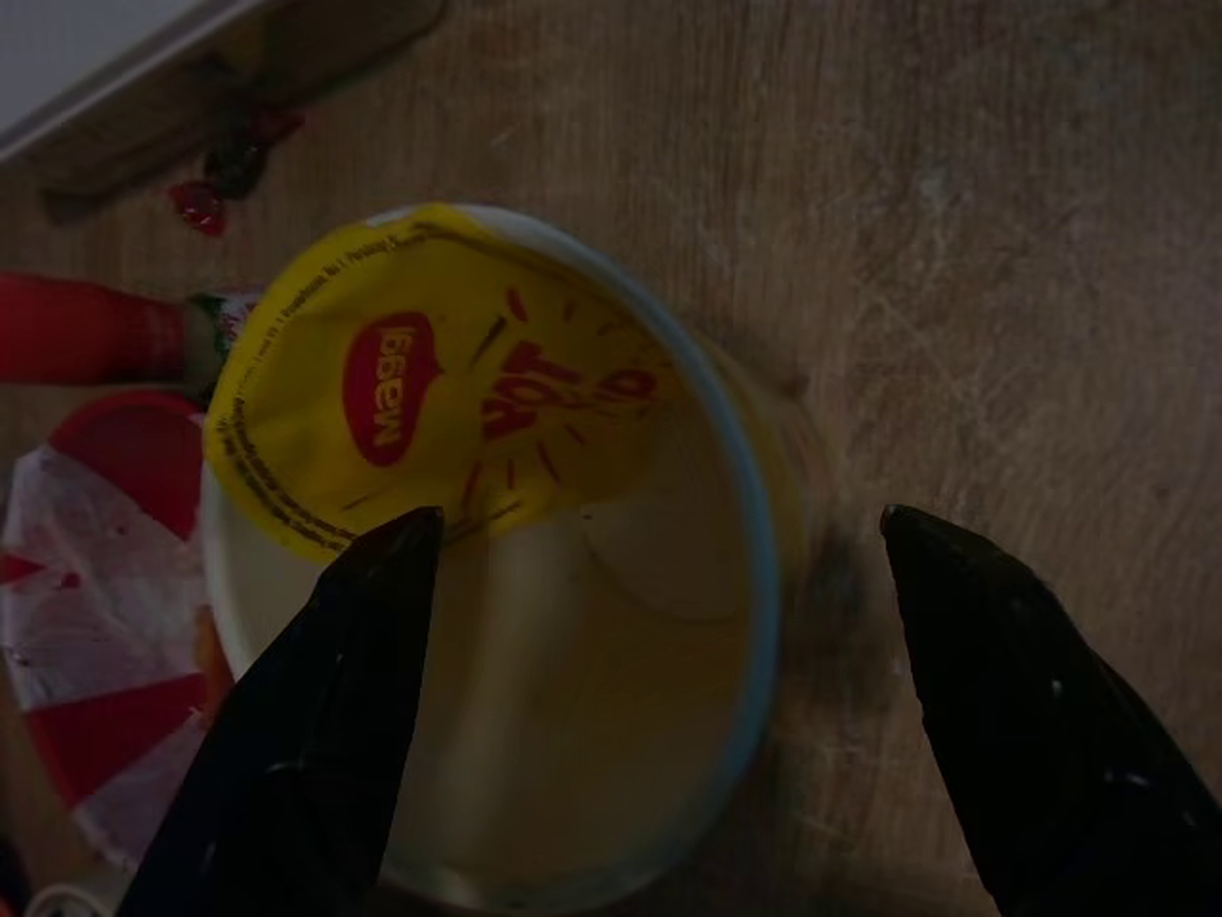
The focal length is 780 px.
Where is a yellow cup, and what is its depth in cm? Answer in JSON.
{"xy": [518, 554], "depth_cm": 18.8}
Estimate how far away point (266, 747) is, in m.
0.067
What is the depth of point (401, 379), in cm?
13.2
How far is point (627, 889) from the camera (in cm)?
10.1
